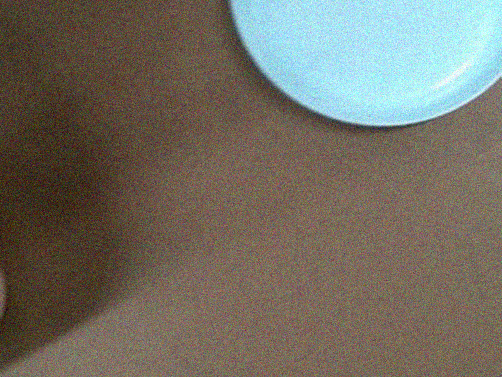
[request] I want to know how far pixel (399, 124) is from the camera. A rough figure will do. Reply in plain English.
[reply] The depth is 37 centimeters.
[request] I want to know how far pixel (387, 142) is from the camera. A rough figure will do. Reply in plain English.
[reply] Approximately 39 centimeters.
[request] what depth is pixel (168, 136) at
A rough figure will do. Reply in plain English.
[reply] 41 centimeters.
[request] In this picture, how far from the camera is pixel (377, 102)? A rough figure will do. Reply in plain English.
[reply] Pixel (377, 102) sits about 38 centimeters away.
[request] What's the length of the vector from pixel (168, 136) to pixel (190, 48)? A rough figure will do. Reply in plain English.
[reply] 6 centimeters or so.
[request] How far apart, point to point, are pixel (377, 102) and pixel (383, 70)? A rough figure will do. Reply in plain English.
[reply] It's about 2 centimeters.
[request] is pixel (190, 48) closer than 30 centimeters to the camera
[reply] no
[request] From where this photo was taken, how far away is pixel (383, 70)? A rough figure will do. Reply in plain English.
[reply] 38 centimeters or so.
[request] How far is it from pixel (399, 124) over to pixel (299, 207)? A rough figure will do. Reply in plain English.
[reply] About 8 centimeters, straight-line.
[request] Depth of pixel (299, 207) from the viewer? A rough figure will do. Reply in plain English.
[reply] I'd say 40 centimeters.
